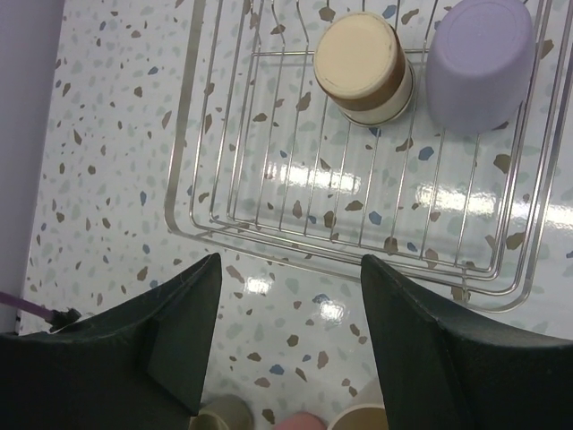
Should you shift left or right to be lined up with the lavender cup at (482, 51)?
The answer is right.
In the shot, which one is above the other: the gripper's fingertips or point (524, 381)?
In the shot, the gripper's fingertips are above point (524, 381).
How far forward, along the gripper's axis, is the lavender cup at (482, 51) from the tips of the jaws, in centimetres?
13.1 centimetres ahead.
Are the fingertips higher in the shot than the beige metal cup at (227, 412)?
Yes.
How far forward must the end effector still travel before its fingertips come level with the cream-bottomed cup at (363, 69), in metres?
Approx. 0.173 metres.
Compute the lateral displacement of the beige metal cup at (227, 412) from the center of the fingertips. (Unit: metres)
Close to 0.073 metres left.
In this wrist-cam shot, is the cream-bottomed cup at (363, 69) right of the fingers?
Yes.
